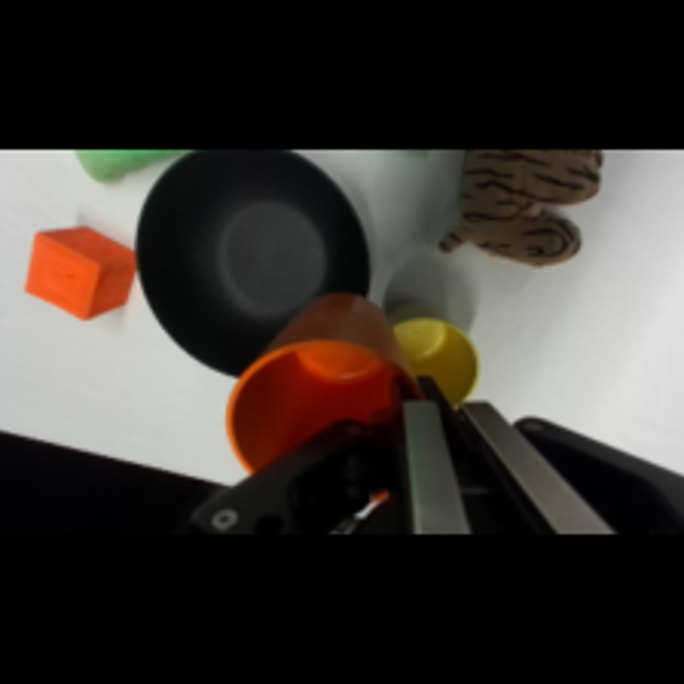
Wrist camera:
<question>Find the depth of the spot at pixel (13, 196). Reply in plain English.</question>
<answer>Roughly 33.0 centimeters from the viewpoint.</answer>
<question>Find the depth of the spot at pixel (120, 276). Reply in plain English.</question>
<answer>Roughly 32.4 centimeters from the viewpoint.</answer>
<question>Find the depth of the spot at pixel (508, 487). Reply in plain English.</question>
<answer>Roughly 8.2 centimeters from the viewpoint.</answer>
